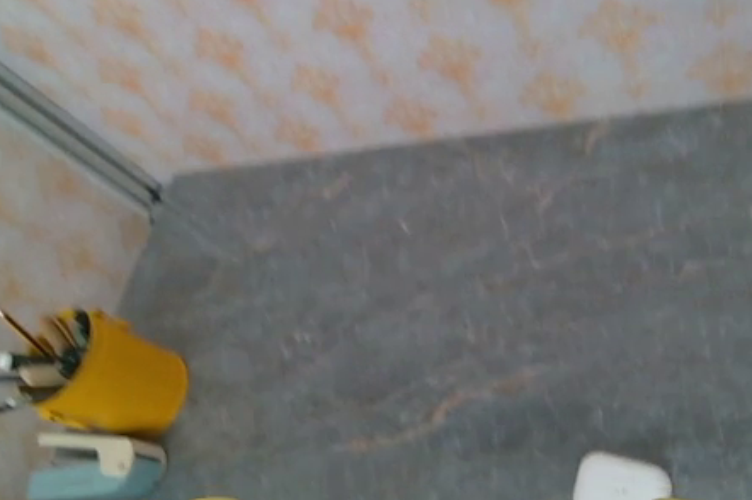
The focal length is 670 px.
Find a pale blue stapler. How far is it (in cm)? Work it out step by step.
Pixel: (114, 466)
Edges: (96, 434), (96, 499)
Span in pixels = 499 - 434 = 65 px
Real span ~ 5.9 cm
Distance = focal length * real span / span in pixels = 670 * 5.9 / 65 = 60.8 cm
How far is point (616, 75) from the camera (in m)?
0.547
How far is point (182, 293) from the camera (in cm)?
73.4
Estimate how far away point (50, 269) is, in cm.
78.4
